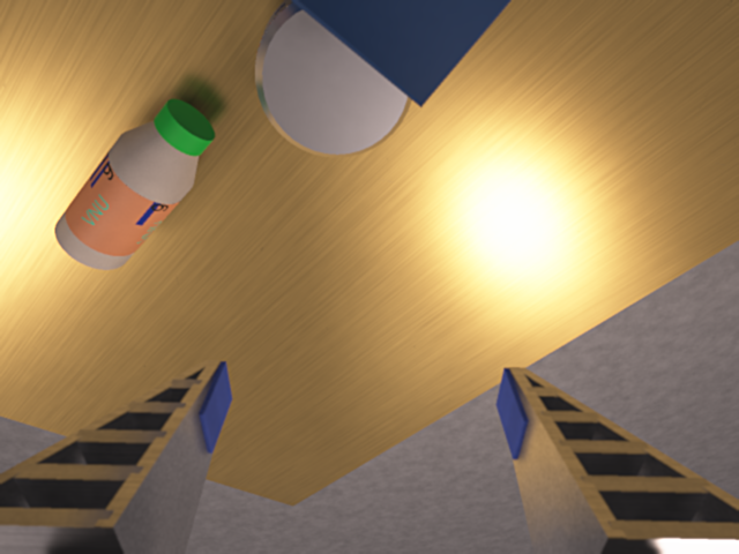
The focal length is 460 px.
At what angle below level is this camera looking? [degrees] 49°
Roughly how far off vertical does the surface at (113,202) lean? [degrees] 74°
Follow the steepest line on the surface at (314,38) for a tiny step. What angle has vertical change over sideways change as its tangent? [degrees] 0°
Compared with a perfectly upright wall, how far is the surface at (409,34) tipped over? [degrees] 90°
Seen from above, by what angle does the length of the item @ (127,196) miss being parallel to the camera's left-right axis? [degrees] 44°
